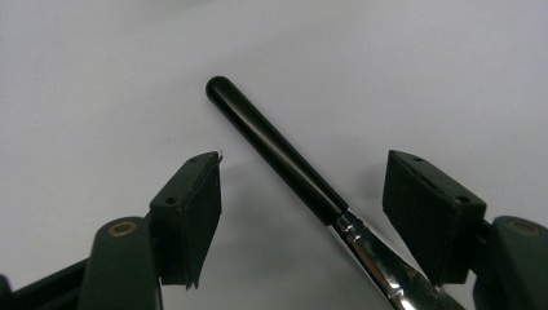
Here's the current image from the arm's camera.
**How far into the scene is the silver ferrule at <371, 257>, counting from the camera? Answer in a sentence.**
The distance from the camera to the silver ferrule at <371, 257> comes out to 3.7 inches.

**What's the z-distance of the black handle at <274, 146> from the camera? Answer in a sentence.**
Seen from the camera, the black handle at <274, 146> lies at a depth of 4.3 inches.

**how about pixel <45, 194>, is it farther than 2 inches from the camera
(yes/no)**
Yes

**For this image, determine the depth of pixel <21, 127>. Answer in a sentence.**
Relative to the camera, pixel <21, 127> sits at a depth of 5.1 inches.

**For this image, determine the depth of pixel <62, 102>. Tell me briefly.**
In camera coordinates, pixel <62, 102> has a depth of 5.1 inches.

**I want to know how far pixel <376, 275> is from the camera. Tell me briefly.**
Pixel <376, 275> is at a depth of 3.8 inches.

